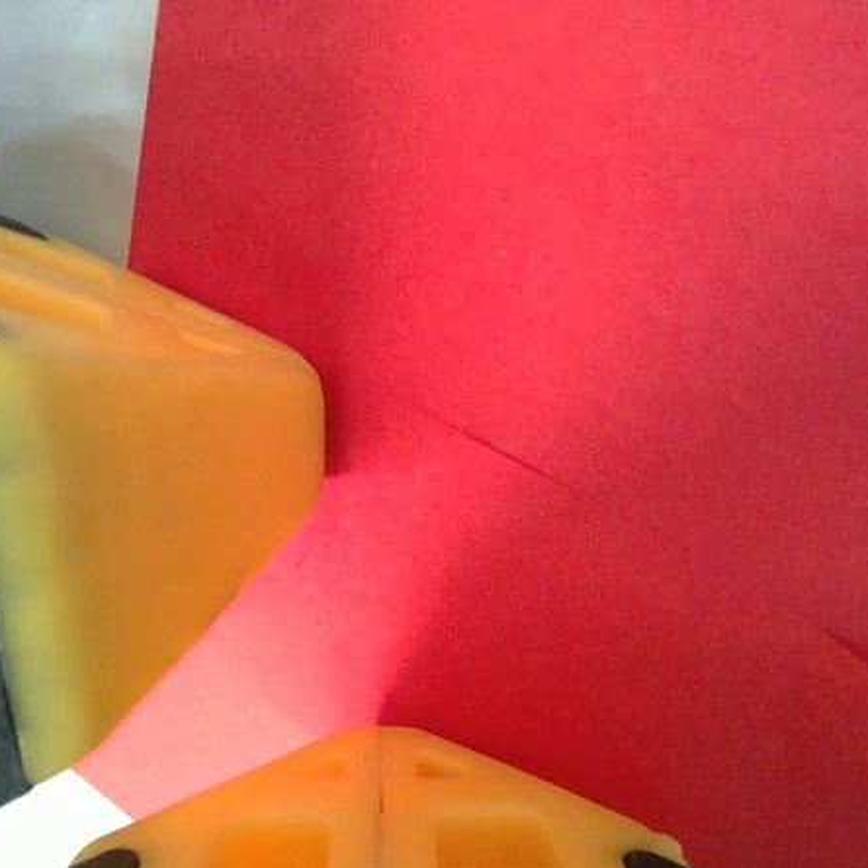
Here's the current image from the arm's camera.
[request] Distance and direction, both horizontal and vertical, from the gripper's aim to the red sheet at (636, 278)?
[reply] Right by 20 millimetres, up by 60 millimetres
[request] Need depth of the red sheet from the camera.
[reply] About 62 millimetres
